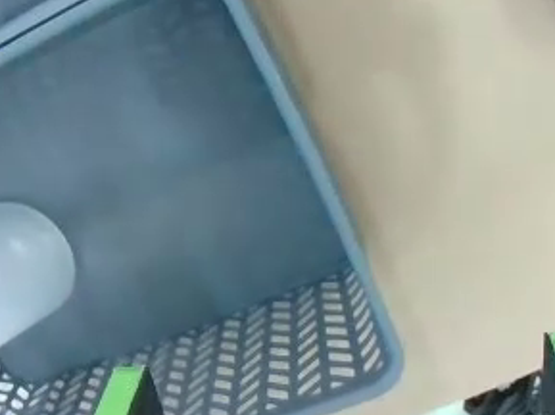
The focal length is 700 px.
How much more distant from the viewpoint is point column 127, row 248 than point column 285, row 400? approx. 88 mm
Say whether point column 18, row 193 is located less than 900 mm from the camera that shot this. yes
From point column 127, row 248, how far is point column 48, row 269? approx. 53 mm
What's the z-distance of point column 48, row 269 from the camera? approx. 421 mm
